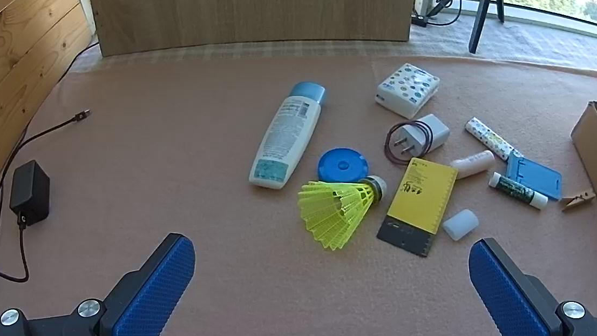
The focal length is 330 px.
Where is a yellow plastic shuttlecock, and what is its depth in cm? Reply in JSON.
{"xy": [332, 208], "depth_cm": 27.4}
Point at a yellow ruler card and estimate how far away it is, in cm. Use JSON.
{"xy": [425, 188], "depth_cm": 30.9}
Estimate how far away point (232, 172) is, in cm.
33.2
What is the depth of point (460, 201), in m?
0.314
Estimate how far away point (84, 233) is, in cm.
26.6
